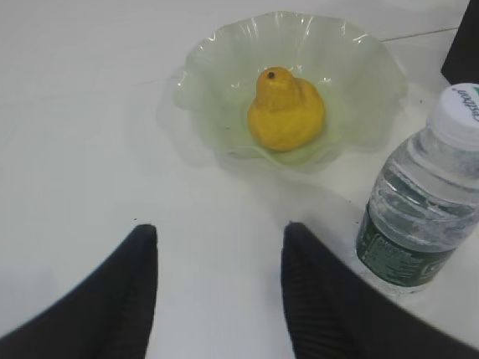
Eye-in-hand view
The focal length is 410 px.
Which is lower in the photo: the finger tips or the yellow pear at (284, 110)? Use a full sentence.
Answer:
In the photo, the finger tips appear lower than the yellow pear at (284, 110).
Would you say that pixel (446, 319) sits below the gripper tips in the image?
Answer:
Yes.
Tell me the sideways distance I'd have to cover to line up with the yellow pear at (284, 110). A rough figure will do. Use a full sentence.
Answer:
Lining my fingers up with the yellow pear at (284, 110) takes a sideways move of 6 cm to the right.
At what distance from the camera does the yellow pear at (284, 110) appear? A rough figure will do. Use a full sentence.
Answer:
The yellow pear at (284, 110) lies at roughly 37 cm from the camera.
